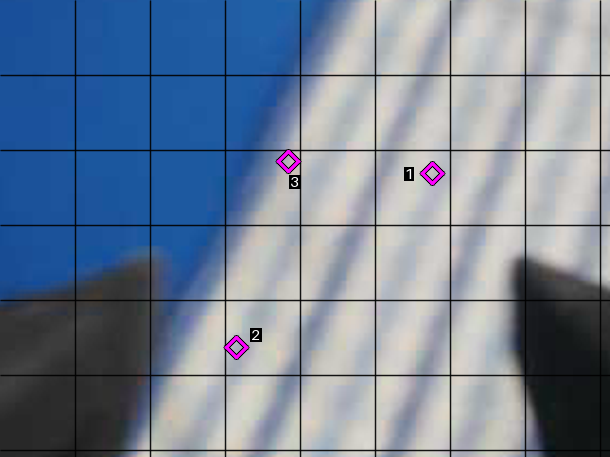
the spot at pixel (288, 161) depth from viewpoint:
34.7 cm
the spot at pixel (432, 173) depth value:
34.5 cm
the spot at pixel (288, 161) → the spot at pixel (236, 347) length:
5.4 cm
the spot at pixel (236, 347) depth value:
31.7 cm
